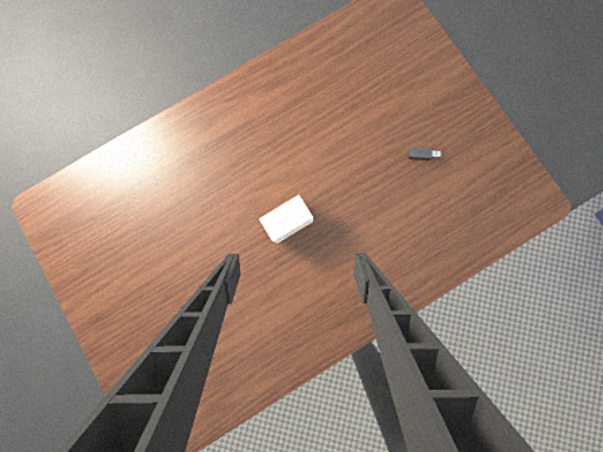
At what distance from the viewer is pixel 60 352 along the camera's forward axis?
1.384 feet

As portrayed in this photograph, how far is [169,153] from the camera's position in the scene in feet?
1.454

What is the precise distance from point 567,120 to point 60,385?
2.577ft

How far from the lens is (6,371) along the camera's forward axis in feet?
1.385

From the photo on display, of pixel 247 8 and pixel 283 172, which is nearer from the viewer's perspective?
pixel 283 172

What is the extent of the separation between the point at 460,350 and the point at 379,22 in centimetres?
124.8

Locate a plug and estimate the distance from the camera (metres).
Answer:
[421, 154], 0.416 metres

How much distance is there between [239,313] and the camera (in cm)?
41.6

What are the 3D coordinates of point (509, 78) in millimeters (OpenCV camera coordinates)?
(300, -213, 438)

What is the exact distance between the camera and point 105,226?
0.436m

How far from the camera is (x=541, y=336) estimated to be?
123.7 cm

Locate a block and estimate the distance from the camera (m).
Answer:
[286, 219], 0.377 m

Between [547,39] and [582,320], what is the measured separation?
1295mm

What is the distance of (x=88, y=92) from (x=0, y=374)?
40.8cm

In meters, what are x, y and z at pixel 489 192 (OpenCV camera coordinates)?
(0.259, -0.047, 0.420)

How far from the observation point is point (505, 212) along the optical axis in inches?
16.38

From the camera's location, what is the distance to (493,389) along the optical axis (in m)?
1.224

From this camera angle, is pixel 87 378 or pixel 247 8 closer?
pixel 87 378
